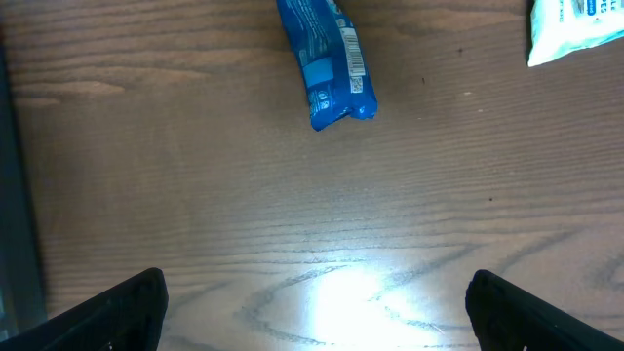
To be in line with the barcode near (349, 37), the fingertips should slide 0.026 m right.
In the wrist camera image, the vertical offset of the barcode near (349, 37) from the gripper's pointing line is 0.062 m up.
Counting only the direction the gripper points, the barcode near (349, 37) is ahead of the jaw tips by 0.183 m.
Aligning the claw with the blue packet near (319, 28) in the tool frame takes 0.004 m right and 0.068 m up.
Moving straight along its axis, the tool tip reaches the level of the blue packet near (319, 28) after 0.186 m.
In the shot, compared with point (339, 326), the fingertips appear higher.
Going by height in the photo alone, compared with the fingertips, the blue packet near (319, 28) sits higher.
